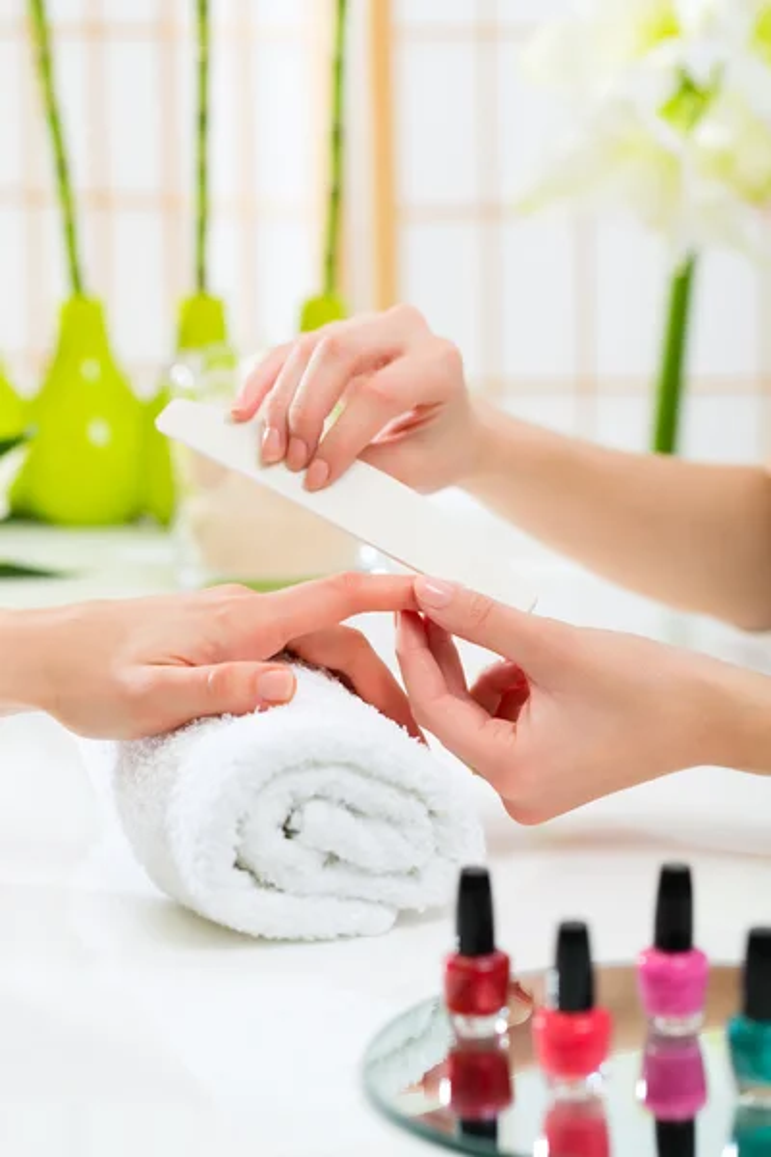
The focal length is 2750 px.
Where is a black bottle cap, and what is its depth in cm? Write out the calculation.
Pixel: (675, 911)
Opposite edges: (673, 951), (675, 864)
Span in pixels = √((675 − 673)² + (951 − 864)²) = 87 px
True span ≈ 2.9 cm
Distance from the camera = focal length × true span ÷ span in pixels = 2750 × 2.9 ÷ 87 = 91.7 cm
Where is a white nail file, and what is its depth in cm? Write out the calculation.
Pixel: (361, 508)
Opposite edges: (164, 411), (534, 600)
Span in pixels = √((534 − 164)² + (600 − 411)²) = 415 px
True span ≈ 19.0 cm
Distance from the camera = focal length × true span ÷ span in pixels = 2750 × 19.0 ÷ 415 = 125.9 cm
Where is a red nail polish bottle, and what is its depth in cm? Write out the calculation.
Pixel: (477, 963)
Opposite edges: (475, 868), (478, 1036)
Span in pixels = √((478 − 475)² + (1036 − 868)²) = 168 px
True span ≈ 5.6 cm
Distance from the camera = focal length × true span ÷ span in pixels = 2750 × 5.6 ÷ 168 = 91.7 cm
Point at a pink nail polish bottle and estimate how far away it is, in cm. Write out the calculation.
Pixel: (673, 959)
Opposite edges: (673, 1034), (675, 864)
Span in pixels = √((675 − 673)² + (1034 − 864)²) = 170 px
True span ≈ 5.7 cm
Distance from the camera = focal length × true span ÷ span in pixels = 2750 × 5.7 ÷ 170 = 92.2 cm
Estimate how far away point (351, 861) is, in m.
1.073
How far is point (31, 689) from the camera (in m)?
1.144
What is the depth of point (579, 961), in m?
0.878
